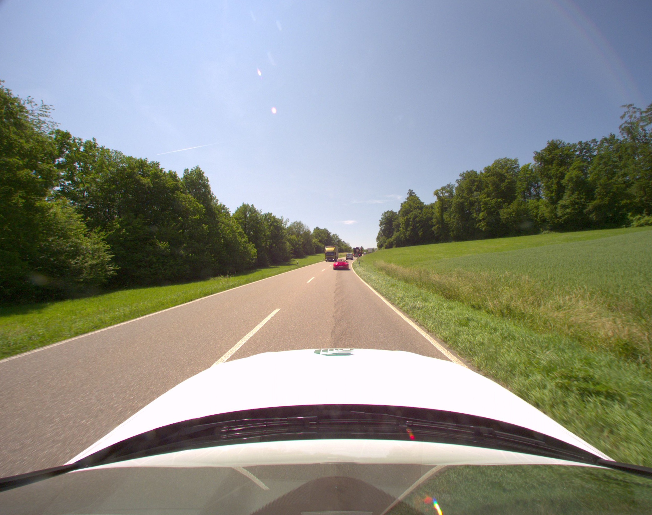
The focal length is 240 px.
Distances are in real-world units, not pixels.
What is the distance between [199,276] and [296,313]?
3957 centimetres

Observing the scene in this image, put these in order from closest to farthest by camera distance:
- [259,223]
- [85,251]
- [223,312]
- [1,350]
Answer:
[1,350] < [223,312] < [85,251] < [259,223]

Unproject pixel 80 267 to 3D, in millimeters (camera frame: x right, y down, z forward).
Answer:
(-22188, 1040, 21629)

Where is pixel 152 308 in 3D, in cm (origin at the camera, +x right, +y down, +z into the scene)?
(-559, 163, 766)

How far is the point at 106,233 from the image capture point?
28.1 meters

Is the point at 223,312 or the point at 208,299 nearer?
the point at 223,312

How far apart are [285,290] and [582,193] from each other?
344 feet

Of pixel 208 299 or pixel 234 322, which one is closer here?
pixel 234 322

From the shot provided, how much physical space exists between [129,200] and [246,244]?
2384 centimetres

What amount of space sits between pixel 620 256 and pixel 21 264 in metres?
44.3

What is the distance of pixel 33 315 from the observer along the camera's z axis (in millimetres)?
13603

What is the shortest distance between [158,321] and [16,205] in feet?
74.0

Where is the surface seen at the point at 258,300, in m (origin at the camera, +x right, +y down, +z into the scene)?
(-2.63, 1.62, 8.97)

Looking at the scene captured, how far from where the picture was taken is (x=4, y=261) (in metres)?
16.6

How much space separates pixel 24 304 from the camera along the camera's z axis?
18415 millimetres

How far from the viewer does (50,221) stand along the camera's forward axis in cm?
2085

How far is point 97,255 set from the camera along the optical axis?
2432 centimetres

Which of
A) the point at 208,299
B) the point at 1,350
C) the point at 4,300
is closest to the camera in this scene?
the point at 1,350

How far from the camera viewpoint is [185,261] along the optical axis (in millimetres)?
35001

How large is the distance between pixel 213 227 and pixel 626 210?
108 meters

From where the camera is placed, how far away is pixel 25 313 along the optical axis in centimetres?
1435

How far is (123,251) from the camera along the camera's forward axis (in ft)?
98.9

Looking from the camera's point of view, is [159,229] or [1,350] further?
[159,229]
